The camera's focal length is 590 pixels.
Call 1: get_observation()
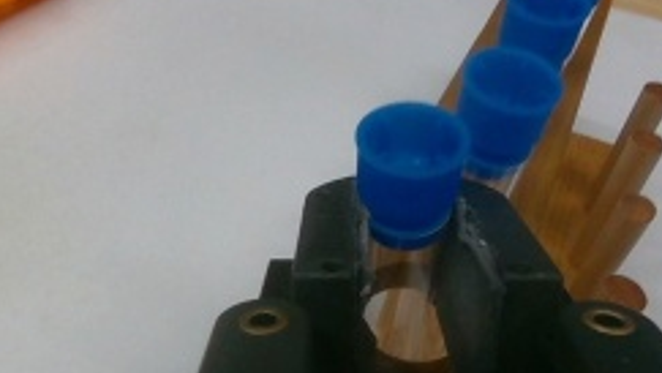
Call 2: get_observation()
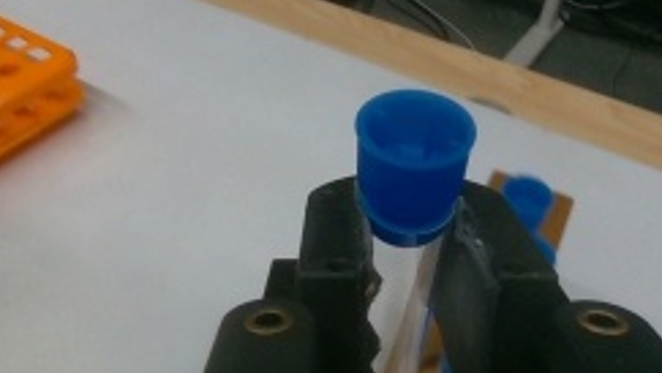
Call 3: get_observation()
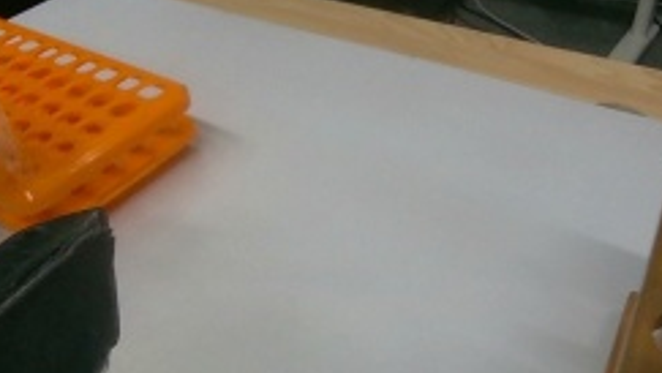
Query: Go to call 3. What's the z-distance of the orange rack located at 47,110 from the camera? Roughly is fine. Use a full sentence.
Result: Along the camera's viewing axis, the orange rack located at 47,110 is 37 cm out.
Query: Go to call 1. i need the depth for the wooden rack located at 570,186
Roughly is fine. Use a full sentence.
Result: In camera coordinates, the wooden rack located at 570,186 has a depth of 23 cm.
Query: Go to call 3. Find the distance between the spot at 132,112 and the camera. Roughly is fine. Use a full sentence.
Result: The camera sees the spot at 132,112 at a depth of 35 cm.
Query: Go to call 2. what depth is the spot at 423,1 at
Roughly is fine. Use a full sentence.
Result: The spot at 423,1 sits 184 cm from the camera.
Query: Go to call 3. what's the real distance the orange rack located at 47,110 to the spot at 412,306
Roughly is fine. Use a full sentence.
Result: The vector from the orange rack located at 47,110 to the spot at 412,306 has a length of 26 cm.
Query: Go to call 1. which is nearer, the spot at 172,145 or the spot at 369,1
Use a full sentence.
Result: For the spot at 172,145 versus the spot at 369,1, closer to the camera is the spot at 172,145.
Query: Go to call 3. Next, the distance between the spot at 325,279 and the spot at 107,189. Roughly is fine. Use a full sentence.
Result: From the spot at 325,279 to the spot at 107,189 it is 14 cm.
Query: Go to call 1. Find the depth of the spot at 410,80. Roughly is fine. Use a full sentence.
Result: Measured from the camera, the spot at 410,80 is 31 cm away.
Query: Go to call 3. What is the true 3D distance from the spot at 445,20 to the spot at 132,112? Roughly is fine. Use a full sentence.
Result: The distance from the spot at 445,20 to the spot at 132,112 is 161 cm.
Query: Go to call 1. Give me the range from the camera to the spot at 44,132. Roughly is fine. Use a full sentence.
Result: By my estimate, the spot at 44,132 is 28 cm from the camera.
